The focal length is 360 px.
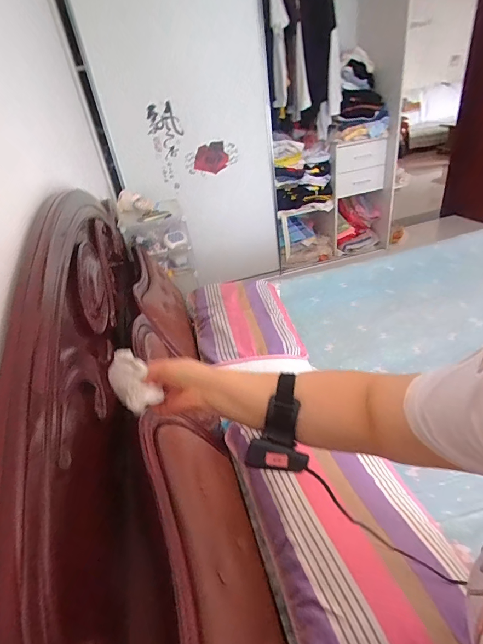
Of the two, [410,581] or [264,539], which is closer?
[410,581]

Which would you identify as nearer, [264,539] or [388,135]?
[264,539]

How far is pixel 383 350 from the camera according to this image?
1.39 metres

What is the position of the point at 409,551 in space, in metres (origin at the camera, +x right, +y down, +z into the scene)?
(0.316, 0.431, 0.676)

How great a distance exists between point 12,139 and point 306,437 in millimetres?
2374

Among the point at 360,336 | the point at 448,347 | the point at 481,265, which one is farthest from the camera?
the point at 481,265

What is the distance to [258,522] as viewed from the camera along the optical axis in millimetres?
838

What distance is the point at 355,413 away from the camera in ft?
1.29

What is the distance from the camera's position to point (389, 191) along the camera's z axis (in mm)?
2620

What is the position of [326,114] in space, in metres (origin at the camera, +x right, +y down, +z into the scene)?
(0.556, -1.362, 2.364)

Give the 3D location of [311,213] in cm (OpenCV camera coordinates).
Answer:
(51.8, -80.0, 264.6)

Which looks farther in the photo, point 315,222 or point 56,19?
point 315,222

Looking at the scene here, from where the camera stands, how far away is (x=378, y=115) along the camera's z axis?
2259mm

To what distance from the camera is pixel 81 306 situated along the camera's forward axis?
2.332 feet

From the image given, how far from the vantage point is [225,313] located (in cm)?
141.1

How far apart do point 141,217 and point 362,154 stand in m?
1.52

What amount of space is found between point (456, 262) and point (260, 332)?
107.1 centimetres

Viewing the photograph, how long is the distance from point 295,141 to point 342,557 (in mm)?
2369

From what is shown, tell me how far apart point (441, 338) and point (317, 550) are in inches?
38.50

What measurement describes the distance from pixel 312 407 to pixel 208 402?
0.12 meters

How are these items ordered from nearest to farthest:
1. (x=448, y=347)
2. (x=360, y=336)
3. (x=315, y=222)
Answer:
(x=448, y=347), (x=360, y=336), (x=315, y=222)

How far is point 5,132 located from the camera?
1.97 metres

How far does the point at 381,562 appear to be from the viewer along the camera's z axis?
0.65m
